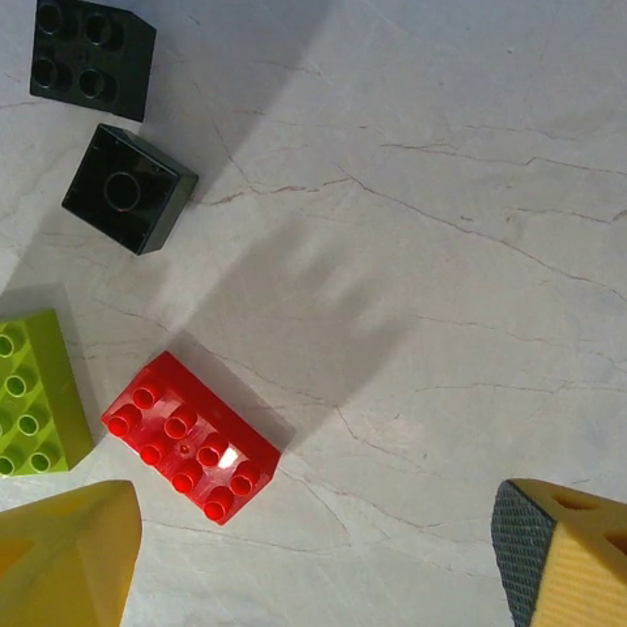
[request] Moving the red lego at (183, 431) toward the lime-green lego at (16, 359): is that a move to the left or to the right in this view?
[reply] left
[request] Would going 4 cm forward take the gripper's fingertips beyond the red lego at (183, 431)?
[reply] No.
